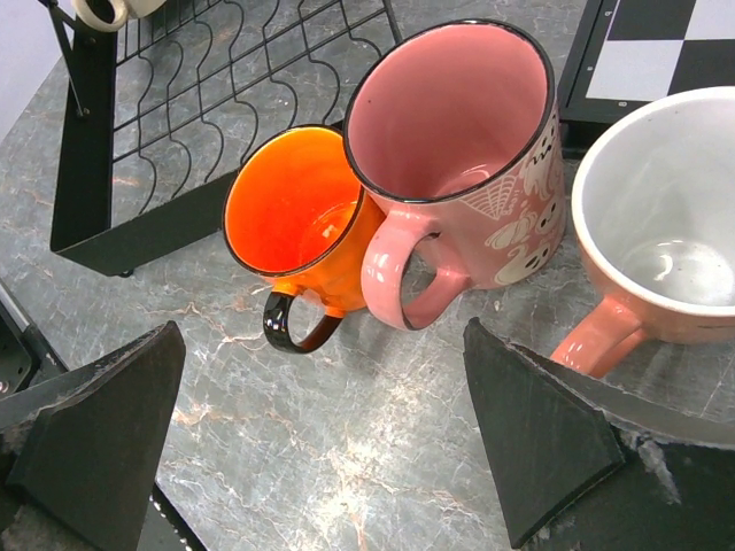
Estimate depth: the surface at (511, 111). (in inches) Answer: 9 inches
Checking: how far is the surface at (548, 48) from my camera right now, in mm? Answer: 331 millimetres
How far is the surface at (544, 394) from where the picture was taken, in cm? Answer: 10 centimetres
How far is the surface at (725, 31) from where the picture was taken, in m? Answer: 0.25 metres
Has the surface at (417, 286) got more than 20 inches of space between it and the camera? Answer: No
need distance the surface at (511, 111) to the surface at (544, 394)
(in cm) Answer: 18 centimetres
